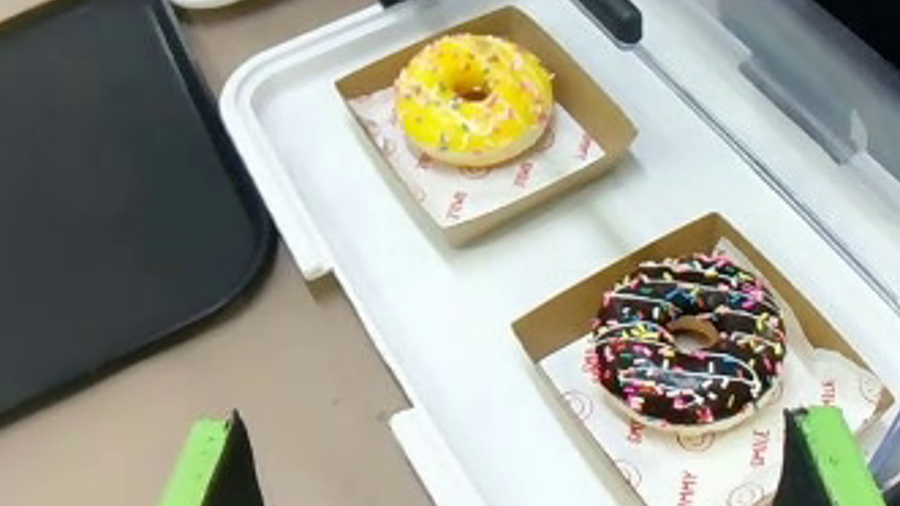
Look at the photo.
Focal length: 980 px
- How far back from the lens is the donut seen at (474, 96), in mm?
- 590 mm
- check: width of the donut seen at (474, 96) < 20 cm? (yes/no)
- yes
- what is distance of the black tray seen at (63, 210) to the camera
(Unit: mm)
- 564 mm
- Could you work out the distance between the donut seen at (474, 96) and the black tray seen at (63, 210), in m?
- 0.274 m
